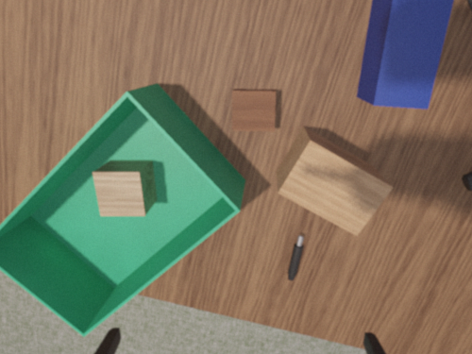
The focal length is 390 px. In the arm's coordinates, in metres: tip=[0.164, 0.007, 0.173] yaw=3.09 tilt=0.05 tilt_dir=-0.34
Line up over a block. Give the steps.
Block: pixel (253, 109)
Where the gripper would land: (260, 140)
Offset right in the picture ~ -0.006 m
Offset up in the picture ~ 0.027 m
Picture right, in the arm's axes = (cos(yaw), sin(yaw)) = (cos(3.09), sin(3.09)) = (-0.999, 0.052)
Picture up, in the arm's axes = (-sin(yaw), cos(yaw)) = (-0.052, -0.999)
Move = offset right * picture right + offset up * picture up = -0.006 * (-0.999, 0.052) + 0.027 * (-0.052, -0.999) = (0.005, -0.027) m
New position = tip + move = (0.164, 0.007) + (0.005, -0.027) = (0.169, -0.020) m
Distance to move = sqrt(0.005**2 + (-0.027)**2) = 0.027 m
Lined up to begin with (within 0.02 m)? 0.027 >= 0.02, so no
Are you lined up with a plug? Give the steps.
Plug: pixel (295, 258)
Where the gripper would land: (260, 140)
Offset right in the picture ~ 0.035 m
Offset up in the picture ~ -0.104 m
Picture right, in the arm's axes = (cos(yaw), sin(yaw)) = (cos(3.09), sin(3.09)) = (-0.999, 0.052)
Picture up, in the arm's axes = (-sin(yaw), cos(yaw)) = (-0.052, -0.999)
Move = offset right * picture right + offset up * picture up = 0.035 * (-0.999, 0.052) + (-0.104) * (-0.052, -0.999) = (-0.030, 0.106) m
New position = tip + move = (0.164, 0.007) + (-0.030, 0.106) = (0.134, 0.113) m
Distance to move = sqrt((-0.030)**2 + 0.106**2) = 0.110 m
Lined up (within 0.02 m)? 0.110 >= 0.02, so no
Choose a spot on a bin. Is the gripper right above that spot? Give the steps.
Bin: pixel (116, 250)
Where the gripper would land: (260, 140)
Offset right in the picture ~ -0.132 m
Offset up in the picture ~ -0.108 m
Picture right, in the arm's axes = (cos(yaw), sin(yaw)) = (cos(3.09), sin(3.09)) = (-0.999, 0.052)
Picture up, in the arm's axes = (-sin(yaw), cos(yaw)) = (-0.052, -0.999)
Move = offset right * picture right + offset up * picture up = -0.132 * (-0.999, 0.052) + (-0.108) * (-0.052, -0.999) = (0.137, 0.101) m
New position = tip + move = (0.164, 0.007) + (0.137, 0.101) = (0.301, 0.108) m
Distance to move = sqrt(0.137**2 + 0.101**2) = 0.170 m
Lined up (within 0.02 m)? 0.170 >= 0.02, so no
